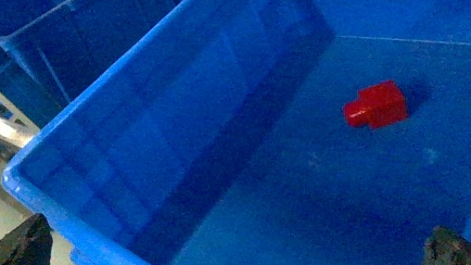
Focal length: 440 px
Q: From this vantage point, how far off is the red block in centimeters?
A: 43.1
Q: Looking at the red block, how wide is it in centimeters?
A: 6.1
